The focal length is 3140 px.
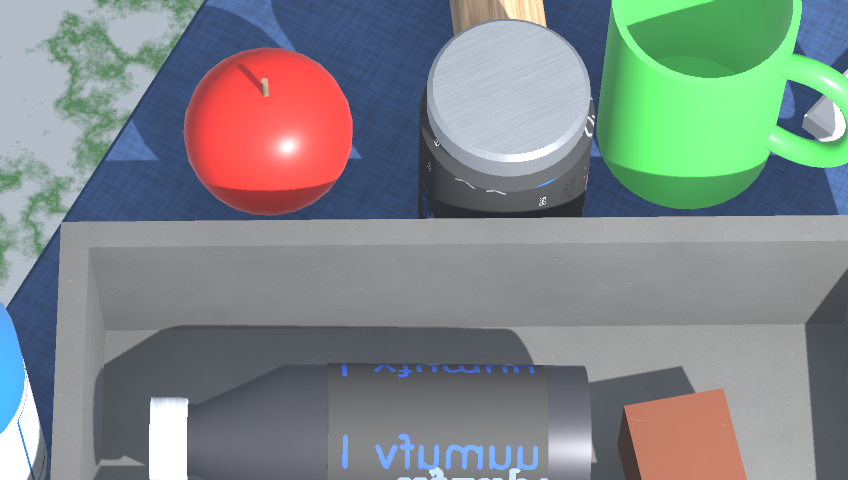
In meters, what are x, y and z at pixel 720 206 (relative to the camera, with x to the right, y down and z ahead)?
(0.115, -0.013, 1.215)

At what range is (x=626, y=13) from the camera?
3.876 ft

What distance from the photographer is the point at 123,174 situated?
121.9cm

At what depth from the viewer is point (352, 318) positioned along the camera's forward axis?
1180mm

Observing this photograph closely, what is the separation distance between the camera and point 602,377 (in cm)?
118.0

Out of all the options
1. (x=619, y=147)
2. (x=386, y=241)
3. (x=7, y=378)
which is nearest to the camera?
(x=7, y=378)

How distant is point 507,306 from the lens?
46.14 inches

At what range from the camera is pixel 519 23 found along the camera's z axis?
1.13 metres

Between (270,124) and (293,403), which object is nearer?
(293,403)

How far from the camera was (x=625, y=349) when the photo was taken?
118.5 centimetres

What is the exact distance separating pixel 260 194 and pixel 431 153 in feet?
0.26

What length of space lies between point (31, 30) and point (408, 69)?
2.437ft

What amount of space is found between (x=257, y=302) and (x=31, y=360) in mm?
91

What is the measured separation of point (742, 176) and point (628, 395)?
0.10m

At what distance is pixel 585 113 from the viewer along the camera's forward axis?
111.6cm

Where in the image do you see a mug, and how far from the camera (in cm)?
(705, 119), 114.9 cm

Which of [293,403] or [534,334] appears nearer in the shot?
[293,403]

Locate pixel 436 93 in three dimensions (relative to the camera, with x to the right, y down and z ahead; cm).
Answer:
(0.4, -5.2, 111.7)
